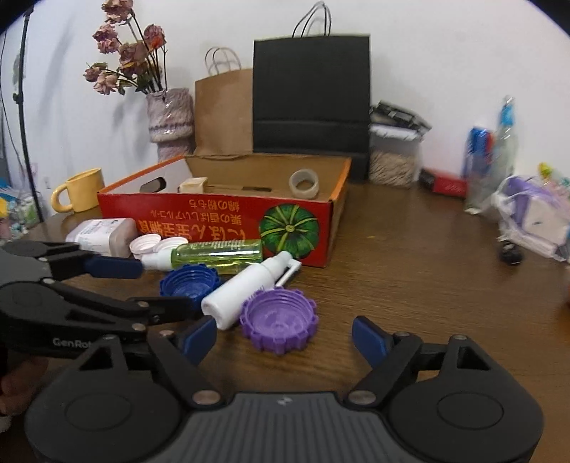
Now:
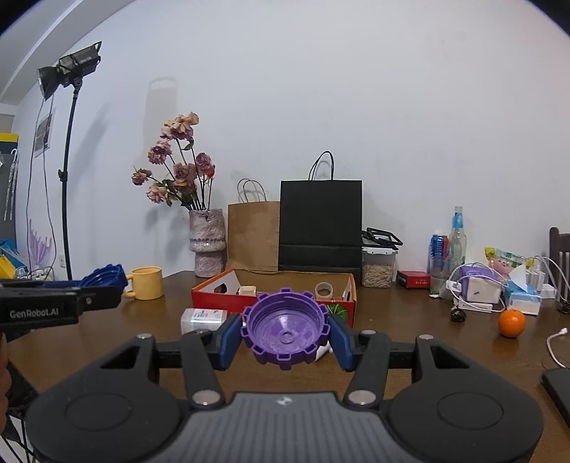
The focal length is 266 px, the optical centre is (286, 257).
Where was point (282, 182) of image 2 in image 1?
[256, 43]
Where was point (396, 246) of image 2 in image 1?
[421, 131]
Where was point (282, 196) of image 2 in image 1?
[256, 60]
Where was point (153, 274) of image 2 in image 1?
[86, 178]
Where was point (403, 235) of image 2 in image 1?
[432, 117]
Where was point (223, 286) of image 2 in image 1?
[160, 180]
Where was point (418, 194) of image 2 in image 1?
[453, 70]
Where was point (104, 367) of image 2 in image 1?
on the gripper
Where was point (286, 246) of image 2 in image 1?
[261, 123]
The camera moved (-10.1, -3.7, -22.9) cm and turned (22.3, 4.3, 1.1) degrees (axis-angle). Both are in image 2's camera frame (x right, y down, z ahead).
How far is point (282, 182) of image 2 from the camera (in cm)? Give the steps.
In image 1: (256, 43)
Lens distortion: too large to triangulate
Depth ≈ 80.5 cm
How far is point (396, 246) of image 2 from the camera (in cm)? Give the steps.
In image 1: (421, 131)
Lens distortion: too large to triangulate
Depth ≈ 75.6 cm
